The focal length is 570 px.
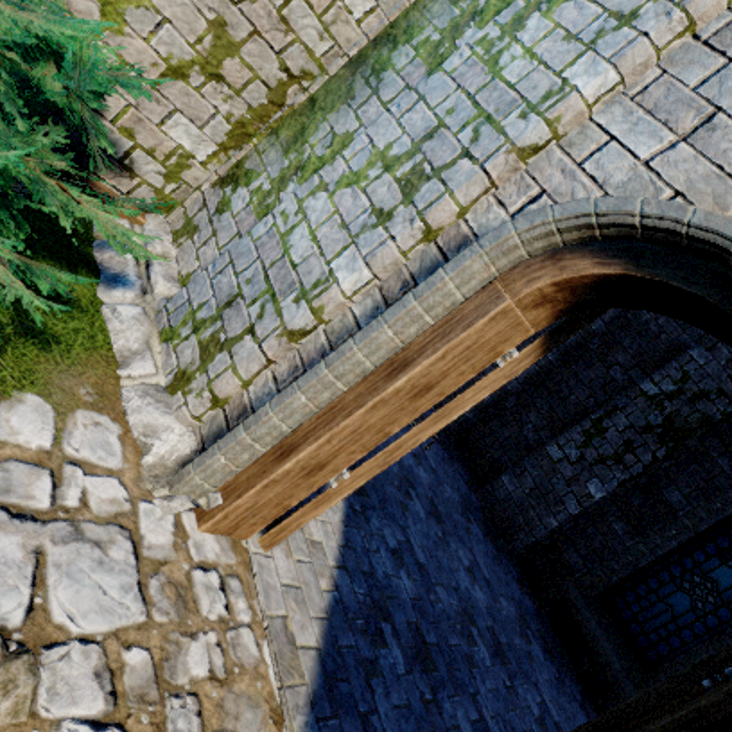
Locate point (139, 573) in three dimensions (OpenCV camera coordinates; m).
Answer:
(-1.01, 0.94, 2.71)

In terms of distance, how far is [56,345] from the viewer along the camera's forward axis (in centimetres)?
328

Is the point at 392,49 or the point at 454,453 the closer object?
the point at 392,49

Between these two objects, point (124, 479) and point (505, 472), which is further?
point (505, 472)

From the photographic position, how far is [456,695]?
4.14 m

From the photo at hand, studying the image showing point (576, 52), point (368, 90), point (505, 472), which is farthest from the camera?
point (505, 472)

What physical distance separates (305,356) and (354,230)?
73 centimetres

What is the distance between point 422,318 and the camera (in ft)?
8.89

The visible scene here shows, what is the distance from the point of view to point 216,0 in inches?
149

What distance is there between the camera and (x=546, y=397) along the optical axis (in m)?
8.21

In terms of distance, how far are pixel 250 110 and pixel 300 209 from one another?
52.4 inches

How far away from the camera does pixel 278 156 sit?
425cm

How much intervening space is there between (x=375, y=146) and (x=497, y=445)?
592 centimetres

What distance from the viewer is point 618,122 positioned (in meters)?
2.57

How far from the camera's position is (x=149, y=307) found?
3.94 metres

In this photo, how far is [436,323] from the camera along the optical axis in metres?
2.81

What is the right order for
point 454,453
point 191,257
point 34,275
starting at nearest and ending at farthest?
1. point 34,275
2. point 191,257
3. point 454,453

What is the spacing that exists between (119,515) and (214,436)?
2.10ft

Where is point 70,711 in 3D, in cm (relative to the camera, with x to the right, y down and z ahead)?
(-102, 122, 212)

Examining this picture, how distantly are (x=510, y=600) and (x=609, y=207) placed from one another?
5.31 metres

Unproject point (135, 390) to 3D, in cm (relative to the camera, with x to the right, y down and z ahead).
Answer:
(-129, 14, 345)

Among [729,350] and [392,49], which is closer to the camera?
[392,49]

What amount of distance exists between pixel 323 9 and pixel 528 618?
628 centimetres
